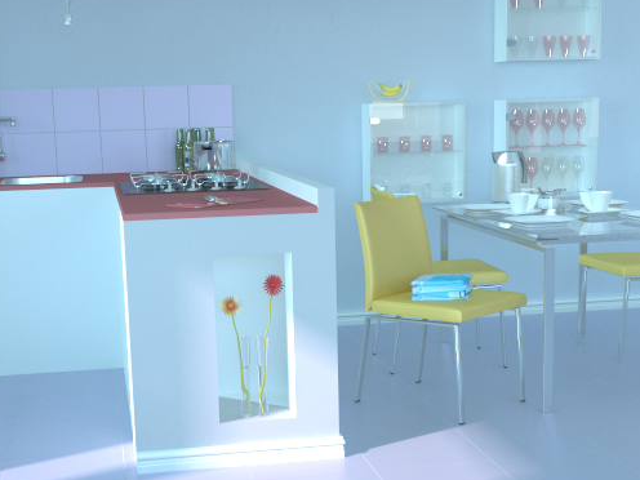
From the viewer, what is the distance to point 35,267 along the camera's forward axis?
14.7 feet

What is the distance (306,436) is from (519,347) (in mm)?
953

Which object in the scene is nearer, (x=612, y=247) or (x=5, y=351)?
(x=5, y=351)

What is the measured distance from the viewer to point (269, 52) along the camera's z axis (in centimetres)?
517

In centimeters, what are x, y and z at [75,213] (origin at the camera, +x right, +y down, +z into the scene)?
(-96, -10, 450)

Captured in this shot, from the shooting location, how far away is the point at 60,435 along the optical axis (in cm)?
366

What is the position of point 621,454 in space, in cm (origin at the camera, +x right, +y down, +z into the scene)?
(89, 63, 335)

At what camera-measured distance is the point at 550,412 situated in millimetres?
3818

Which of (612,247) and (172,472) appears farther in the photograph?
(612,247)

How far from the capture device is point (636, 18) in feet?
18.0

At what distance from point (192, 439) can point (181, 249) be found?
1.82ft

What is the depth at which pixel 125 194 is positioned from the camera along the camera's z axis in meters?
3.84

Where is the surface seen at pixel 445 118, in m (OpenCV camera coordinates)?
(0.56, -0.54, 5.20)

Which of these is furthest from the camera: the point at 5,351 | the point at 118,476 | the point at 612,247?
the point at 612,247

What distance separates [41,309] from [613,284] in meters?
2.78

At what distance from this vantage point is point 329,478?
3188 millimetres

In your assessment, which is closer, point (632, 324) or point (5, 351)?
point (5, 351)

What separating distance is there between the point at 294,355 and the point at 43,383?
4.77 ft

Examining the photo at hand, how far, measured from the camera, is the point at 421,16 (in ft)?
17.4

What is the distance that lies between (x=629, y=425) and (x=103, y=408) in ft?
5.85

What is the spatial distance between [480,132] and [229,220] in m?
2.43

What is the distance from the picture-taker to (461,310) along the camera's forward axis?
3653 millimetres

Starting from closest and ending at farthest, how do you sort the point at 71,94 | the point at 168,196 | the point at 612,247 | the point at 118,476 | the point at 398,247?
the point at 118,476
the point at 168,196
the point at 398,247
the point at 71,94
the point at 612,247
